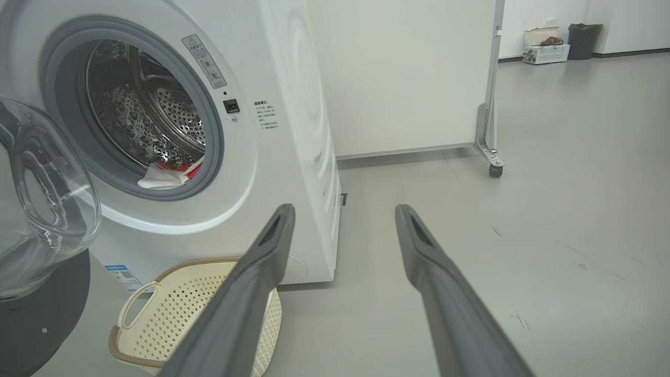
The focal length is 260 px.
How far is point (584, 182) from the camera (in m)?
0.870
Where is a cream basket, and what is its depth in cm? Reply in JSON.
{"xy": [143, 341], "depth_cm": 50.5}
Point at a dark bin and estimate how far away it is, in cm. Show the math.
Pixel: (582, 37)
Edge pixels: (584, 59), (585, 24)
Size in pixels = √((585 − 584)² + (59 − 24)²) = 35 px
Real size ≈ 27.7 cm
Depth = focal length × real size / size in pixels = 260 × 27.7 / 35 = 205.8 cm
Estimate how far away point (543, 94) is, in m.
1.700
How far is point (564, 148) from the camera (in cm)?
107.7
